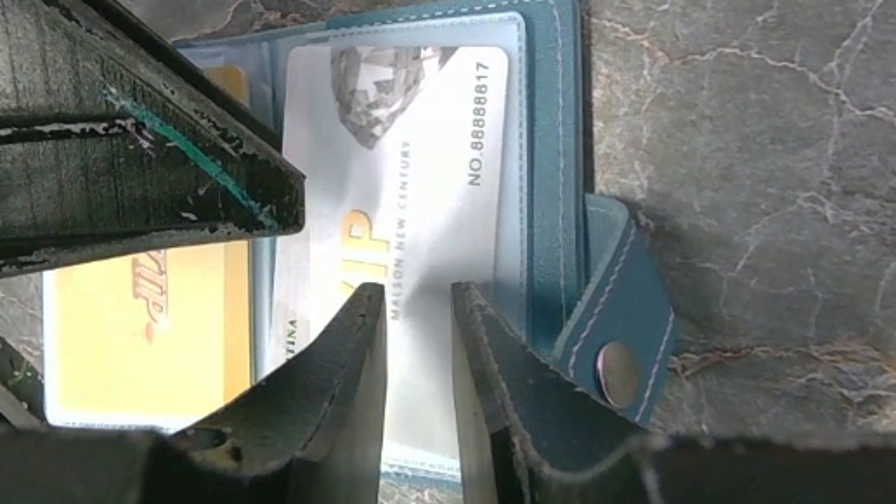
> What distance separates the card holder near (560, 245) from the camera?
14.4cm
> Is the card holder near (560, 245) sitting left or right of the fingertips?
Right
